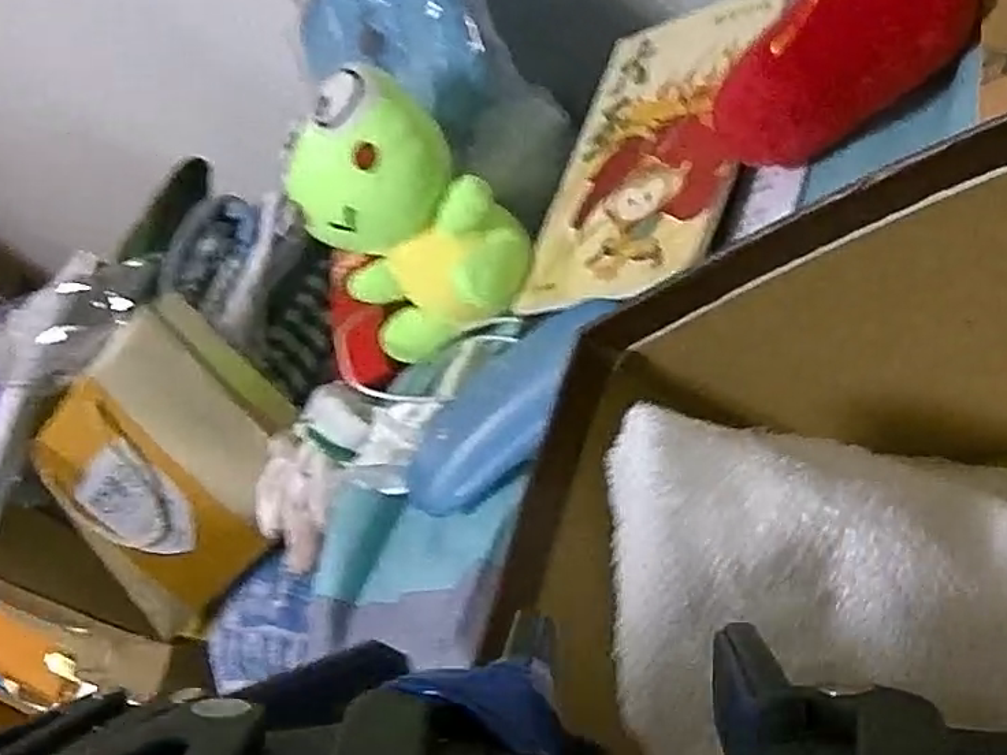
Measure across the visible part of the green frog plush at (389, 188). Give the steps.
Physical size ≈ 17.0 cm
Opposite edges: (321, 83), (477, 325)
Size in the image = √((477 − 321)² + (325 − 83)²) = 288 px
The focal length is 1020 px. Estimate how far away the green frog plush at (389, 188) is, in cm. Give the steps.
Distance = focal length × physical size ÷ size in the image = 1020 × 17.0 ÷ 288 = 60.2 cm
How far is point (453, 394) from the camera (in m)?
0.56
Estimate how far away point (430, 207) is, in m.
0.57
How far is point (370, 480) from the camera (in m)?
0.53
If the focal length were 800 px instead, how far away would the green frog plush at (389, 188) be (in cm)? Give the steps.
Distance = focal length × physical size ÷ size in the image = 800 × 17.0 ÷ 288 = 47.2 cm
